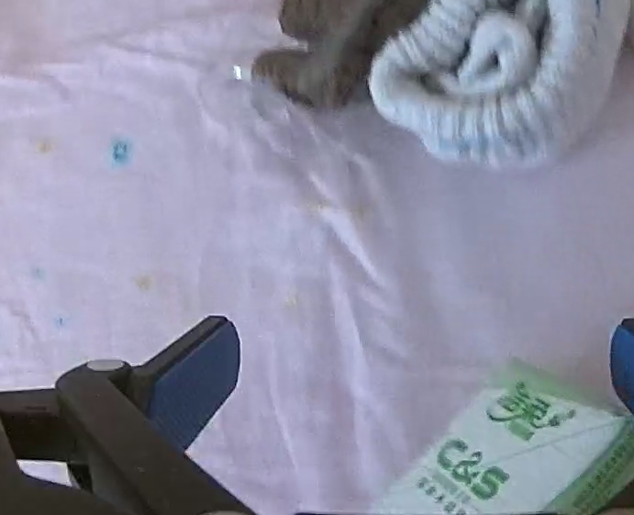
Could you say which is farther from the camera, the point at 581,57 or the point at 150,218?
the point at 150,218

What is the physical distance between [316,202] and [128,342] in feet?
0.24

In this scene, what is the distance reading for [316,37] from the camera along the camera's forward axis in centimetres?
19.9

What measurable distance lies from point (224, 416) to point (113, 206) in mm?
86

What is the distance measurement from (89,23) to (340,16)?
13.9 cm

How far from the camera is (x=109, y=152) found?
0.792 ft

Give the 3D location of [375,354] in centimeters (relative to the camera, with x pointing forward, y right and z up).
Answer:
(18.6, 1.6, -2.7)

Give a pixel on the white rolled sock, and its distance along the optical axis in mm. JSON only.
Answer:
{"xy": [506, 42], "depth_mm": 150}

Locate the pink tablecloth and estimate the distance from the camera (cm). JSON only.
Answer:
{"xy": [68, 143], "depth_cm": 24.9}

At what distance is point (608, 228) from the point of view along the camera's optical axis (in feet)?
0.60

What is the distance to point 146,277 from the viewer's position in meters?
0.22

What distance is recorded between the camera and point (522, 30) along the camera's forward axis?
0.15m

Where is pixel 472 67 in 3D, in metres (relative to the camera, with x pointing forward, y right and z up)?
(0.157, 0.037, 0.045)

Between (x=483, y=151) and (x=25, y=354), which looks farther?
(x=25, y=354)

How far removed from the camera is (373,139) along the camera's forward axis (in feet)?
0.70

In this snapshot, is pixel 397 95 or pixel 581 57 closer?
pixel 581 57

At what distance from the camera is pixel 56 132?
253mm

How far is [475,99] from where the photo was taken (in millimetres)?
156

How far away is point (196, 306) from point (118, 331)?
0.03m
